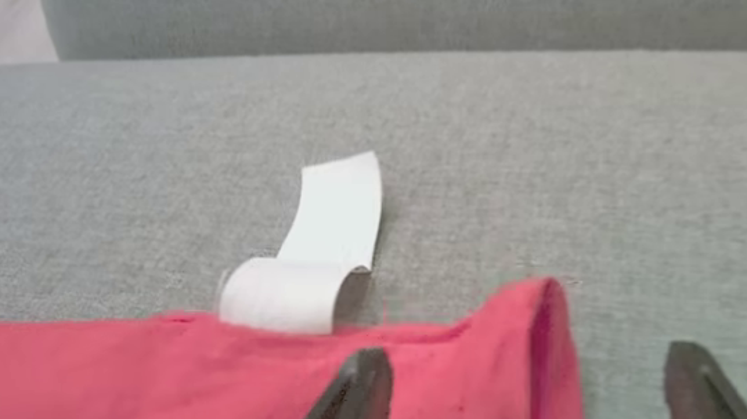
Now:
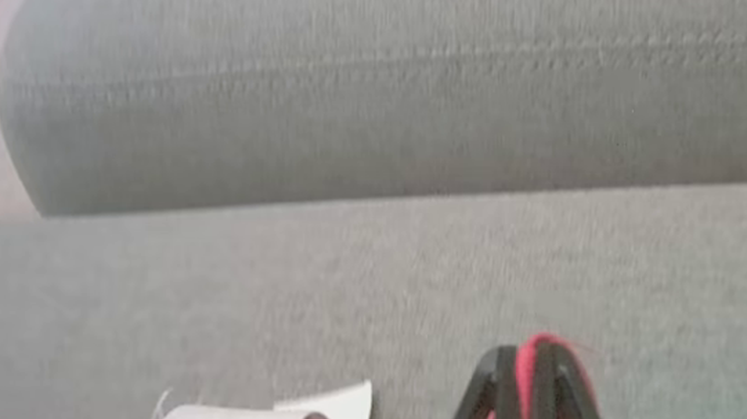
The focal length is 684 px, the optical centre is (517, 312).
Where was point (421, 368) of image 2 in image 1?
[440, 158]
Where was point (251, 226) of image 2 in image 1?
[288, 58]
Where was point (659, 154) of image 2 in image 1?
[662, 39]
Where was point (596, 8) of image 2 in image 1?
out of view
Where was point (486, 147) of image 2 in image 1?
[502, 25]
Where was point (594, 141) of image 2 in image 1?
[603, 24]
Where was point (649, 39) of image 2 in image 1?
out of view
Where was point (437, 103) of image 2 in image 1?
out of view
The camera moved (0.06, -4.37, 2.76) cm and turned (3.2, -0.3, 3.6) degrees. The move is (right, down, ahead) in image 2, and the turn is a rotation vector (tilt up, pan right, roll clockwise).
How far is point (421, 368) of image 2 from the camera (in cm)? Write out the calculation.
In image 1: (440, 158)
Lens distortion: small
With the camera's turn undone = (440, 158) rotated by (-3.2, 0.3, -3.6) degrees = (436, 203)
Shift in y = 203 - 368 = -165 px
Pixels from centre = 203 - 312 = -109 px
Depth = (focal length * move down - pixels from centre * move ahead) / shift = (684 * (-4.37) - (-109) * 2.76) / (-165) = (-2989.08 - (-300.84)) / (-165) = -2688.24 / (-165) = 16.3 cm
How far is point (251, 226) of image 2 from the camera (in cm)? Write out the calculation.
In image 1: (288, 58)
Lens distortion: small
With the camera's turn undone = (288, 58) rotated by (-3.2, 0.3, -3.6) degrees = (282, 115)
Shift in y = 115 - 226 = -111 px
Pixels from centre = 115 - 312 = -197 px
Depth = (focal length * move down - pixels from centre * move ahead) / shift = (684 * (-4.37) - (-197) * 2.76) / (-111) = (-2989.08 - (-543.72)) / (-111) = -2445.36 / (-111) = 22.0 cm
